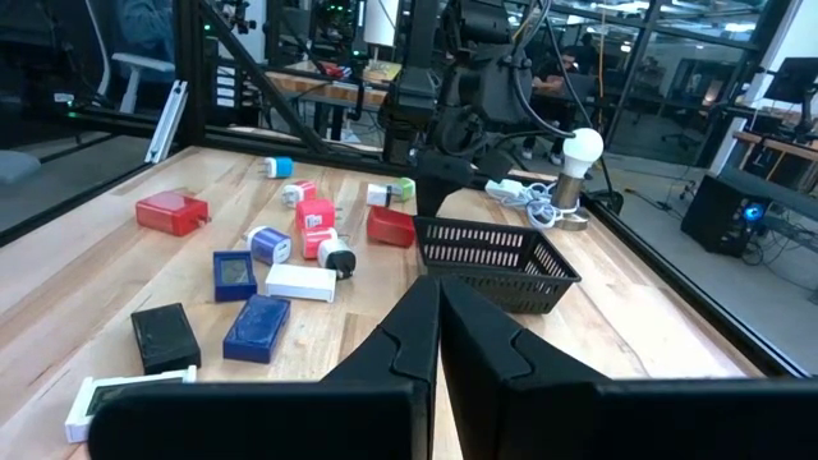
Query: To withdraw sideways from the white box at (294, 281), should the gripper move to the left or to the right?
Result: right
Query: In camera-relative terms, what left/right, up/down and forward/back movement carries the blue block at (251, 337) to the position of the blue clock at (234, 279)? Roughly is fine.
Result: left: 4cm; up: 4cm; forward: 7cm
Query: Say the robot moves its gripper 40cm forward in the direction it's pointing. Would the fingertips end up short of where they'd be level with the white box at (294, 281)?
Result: nope
